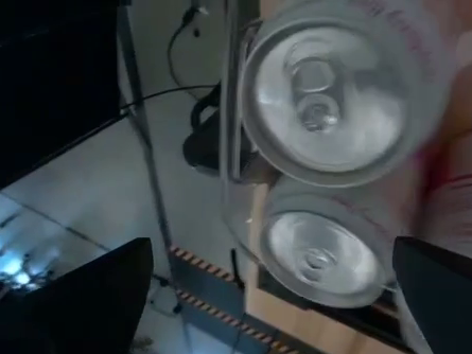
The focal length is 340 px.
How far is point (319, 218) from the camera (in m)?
0.127
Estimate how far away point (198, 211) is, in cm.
191.3
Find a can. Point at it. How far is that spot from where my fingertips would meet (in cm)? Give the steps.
Where the fingertips would meet: pixel (269, 254), depth ≈ 11.0 cm
Can: pixel (331, 227), depth ≈ 12.6 cm
Ahead = object depth - fingertip depth = 12.6 - 11.0 = 1.6 cm
Right of the fingertips ≈ 2.4 cm
Down from the fingertips ≈ -0.7 cm
Total distance = √(ahead² + right² + down²) = √(1.6² + 2.4² + (-0.7)²) = 3.0 cm
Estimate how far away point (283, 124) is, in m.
0.111
